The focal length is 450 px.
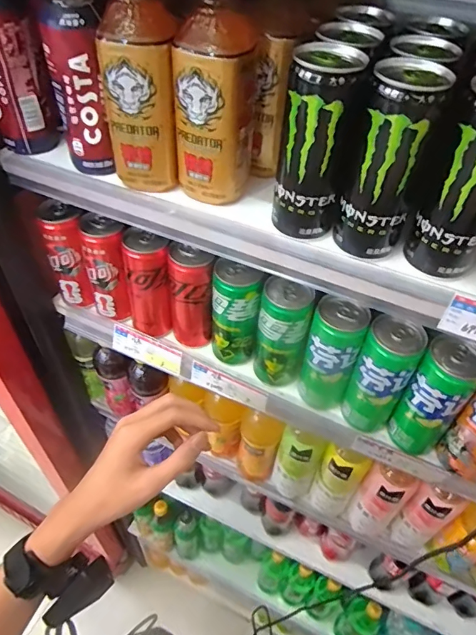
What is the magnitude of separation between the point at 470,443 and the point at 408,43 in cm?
37.2

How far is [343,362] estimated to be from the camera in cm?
47.4

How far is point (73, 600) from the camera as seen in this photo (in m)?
0.429

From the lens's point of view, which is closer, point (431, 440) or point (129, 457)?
point (129, 457)

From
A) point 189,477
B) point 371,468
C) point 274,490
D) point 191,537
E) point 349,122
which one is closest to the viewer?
point 349,122

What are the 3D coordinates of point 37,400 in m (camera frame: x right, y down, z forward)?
(-0.482, 0.198, 1.086)

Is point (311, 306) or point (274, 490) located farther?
point (274, 490)

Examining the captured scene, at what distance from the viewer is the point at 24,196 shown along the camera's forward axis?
1.759ft

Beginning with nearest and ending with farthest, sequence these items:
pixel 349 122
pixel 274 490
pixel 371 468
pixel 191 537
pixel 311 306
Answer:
pixel 349 122 → pixel 311 306 → pixel 371 468 → pixel 274 490 → pixel 191 537

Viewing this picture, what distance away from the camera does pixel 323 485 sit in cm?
64.6

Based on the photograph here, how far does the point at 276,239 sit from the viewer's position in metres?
0.394

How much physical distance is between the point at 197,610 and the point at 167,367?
4.220 feet

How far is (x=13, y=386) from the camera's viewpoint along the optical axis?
41.34 inches

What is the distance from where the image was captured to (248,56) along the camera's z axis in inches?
13.73

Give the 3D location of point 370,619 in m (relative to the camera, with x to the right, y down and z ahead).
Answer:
(0.272, 0.617, 0.928)

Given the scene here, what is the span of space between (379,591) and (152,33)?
99.3 centimetres

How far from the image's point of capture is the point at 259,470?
699 millimetres

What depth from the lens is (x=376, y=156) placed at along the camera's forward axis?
1.051 ft

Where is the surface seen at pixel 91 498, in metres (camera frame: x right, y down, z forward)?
(-0.134, 0.165, 0.415)

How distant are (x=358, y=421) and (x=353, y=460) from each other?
0.331ft

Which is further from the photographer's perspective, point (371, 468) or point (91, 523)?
point (371, 468)

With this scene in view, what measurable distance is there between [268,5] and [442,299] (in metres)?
0.282

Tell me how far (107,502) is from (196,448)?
0.092 m
